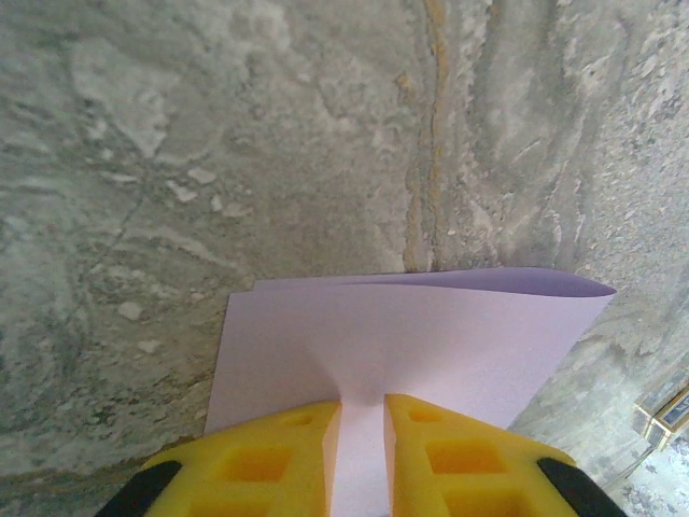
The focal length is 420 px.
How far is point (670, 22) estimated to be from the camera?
3.04 inches

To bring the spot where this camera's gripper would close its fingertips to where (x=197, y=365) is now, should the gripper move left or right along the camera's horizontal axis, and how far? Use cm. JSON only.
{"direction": "left", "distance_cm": 2.4}

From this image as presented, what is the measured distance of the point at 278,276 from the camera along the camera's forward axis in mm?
62

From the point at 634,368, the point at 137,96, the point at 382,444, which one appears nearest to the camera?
the point at 137,96

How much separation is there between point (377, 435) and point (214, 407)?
1.99 inches

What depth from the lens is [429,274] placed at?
0.081 m

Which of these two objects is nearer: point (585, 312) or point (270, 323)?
point (270, 323)

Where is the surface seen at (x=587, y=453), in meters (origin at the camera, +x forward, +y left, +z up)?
(0.309, -0.175, -0.144)

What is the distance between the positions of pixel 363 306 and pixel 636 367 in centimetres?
22.5

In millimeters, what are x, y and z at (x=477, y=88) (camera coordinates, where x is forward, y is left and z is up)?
(62, -19, 25)

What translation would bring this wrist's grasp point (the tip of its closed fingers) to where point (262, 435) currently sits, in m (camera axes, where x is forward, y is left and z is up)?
(-0.021, 0.016, 0.005)

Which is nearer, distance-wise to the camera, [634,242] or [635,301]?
[634,242]

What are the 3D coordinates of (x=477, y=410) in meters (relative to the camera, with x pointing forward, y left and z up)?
(0.130, -0.040, -0.047)

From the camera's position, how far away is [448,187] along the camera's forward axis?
0.071m

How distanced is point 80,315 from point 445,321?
0.068 m

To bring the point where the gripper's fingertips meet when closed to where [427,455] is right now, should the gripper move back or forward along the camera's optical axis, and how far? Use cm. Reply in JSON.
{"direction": "back", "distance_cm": 2.5}

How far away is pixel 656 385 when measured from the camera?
0.298m

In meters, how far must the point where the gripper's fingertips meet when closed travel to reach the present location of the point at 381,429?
0.016

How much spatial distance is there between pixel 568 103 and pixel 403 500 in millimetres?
72

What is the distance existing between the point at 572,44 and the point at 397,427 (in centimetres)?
7.0

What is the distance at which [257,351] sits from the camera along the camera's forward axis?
69 mm

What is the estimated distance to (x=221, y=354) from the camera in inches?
2.56

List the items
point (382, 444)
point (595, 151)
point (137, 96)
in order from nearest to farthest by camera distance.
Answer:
point (137, 96) < point (595, 151) < point (382, 444)

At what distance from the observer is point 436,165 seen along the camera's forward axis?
6.6cm

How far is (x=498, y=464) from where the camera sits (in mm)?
63

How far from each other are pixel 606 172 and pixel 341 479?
101 mm
